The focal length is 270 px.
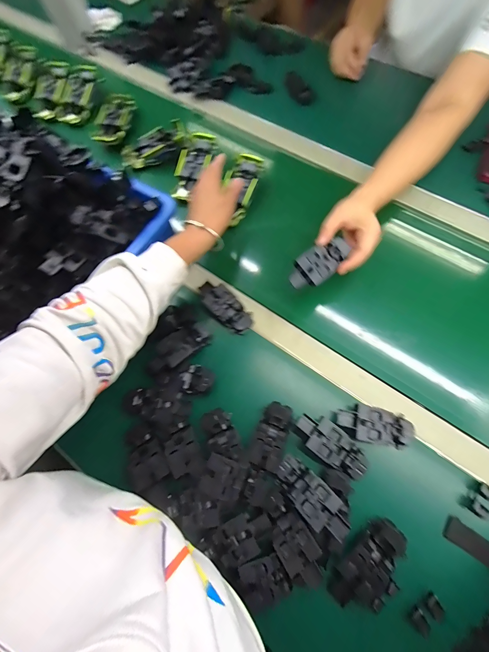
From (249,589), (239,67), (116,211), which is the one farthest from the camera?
(239,67)

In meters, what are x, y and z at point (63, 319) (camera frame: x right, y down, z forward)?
(-0.183, -0.006, 0.278)

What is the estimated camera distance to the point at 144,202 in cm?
39.2

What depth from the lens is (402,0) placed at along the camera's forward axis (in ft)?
1.841

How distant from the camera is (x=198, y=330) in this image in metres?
0.414

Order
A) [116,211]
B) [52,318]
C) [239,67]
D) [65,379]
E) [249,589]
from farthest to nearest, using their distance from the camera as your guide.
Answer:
[239,67]
[116,211]
[249,589]
[52,318]
[65,379]

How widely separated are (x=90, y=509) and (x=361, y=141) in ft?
2.773

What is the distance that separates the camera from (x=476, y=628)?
0.975 ft

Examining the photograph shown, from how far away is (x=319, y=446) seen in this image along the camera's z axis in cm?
34.5

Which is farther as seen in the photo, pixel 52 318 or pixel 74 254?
pixel 74 254

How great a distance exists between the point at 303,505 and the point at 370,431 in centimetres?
12.1

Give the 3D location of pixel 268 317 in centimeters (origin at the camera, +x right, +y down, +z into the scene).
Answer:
(3.7, -1.4, 42.9)

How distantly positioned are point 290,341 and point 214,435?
0.172 meters

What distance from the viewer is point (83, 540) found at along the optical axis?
0.198 meters

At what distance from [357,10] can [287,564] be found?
109.4 cm

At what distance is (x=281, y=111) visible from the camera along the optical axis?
2.058ft

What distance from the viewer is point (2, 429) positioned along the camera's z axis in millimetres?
198

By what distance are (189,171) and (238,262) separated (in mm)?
192

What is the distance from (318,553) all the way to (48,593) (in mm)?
264

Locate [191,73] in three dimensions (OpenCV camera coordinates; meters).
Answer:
(-0.119, -0.562, 0.611)

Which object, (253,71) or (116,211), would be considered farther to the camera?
(253,71)

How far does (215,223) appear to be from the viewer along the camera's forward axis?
0.390m

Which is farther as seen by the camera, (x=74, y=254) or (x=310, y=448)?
(x=74, y=254)
